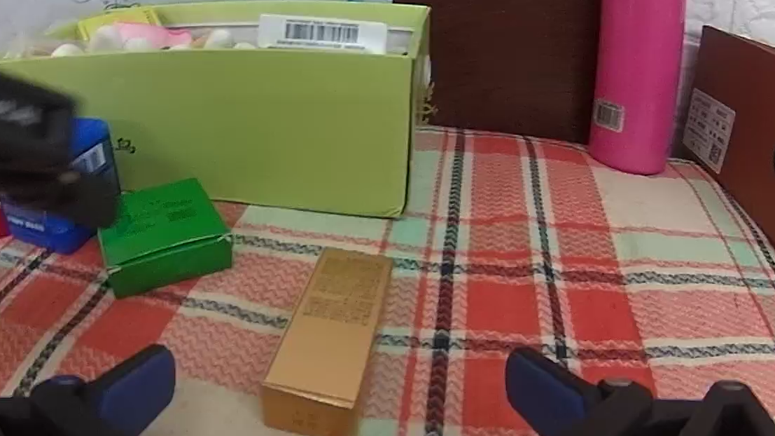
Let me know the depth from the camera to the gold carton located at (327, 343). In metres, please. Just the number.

0.175

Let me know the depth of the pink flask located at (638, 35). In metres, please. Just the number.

0.294

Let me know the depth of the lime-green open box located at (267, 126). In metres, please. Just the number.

0.261

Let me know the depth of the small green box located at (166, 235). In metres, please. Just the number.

0.231

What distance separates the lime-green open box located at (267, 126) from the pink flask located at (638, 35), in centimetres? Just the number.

25.3

